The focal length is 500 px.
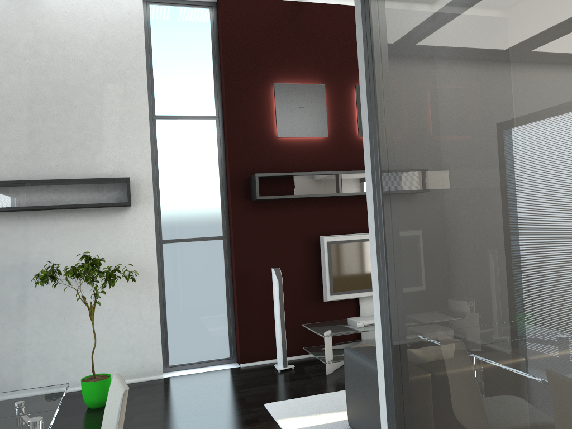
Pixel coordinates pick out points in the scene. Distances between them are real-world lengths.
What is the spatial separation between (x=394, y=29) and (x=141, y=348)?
4967 mm

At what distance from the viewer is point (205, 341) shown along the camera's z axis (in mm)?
6039

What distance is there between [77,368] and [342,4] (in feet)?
18.0

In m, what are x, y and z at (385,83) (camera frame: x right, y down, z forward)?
(0.33, -0.44, 1.65)

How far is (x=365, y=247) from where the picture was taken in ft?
20.5

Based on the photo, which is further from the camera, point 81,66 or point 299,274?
point 299,274

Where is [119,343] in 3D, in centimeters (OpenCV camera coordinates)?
(-187, 145, 555)

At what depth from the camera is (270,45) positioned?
619 cm

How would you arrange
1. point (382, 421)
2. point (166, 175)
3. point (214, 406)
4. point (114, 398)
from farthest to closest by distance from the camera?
1. point (166, 175)
2. point (214, 406)
3. point (114, 398)
4. point (382, 421)

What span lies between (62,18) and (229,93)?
200cm

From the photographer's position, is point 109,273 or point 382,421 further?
point 109,273

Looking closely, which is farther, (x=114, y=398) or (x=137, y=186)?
(x=137, y=186)

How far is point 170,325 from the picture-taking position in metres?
5.92

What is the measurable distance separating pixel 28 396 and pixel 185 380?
2710 millimetres

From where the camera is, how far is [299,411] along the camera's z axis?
173 inches

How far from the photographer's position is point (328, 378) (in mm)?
5297

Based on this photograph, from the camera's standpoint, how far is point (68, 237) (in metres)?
5.44

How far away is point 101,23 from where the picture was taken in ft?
18.4

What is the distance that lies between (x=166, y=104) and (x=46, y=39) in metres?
1.43

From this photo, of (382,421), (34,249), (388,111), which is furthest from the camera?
(34,249)

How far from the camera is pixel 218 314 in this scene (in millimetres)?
6095

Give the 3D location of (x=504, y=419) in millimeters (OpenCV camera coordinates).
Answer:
(523, 492, 1188)

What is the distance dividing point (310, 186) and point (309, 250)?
84cm
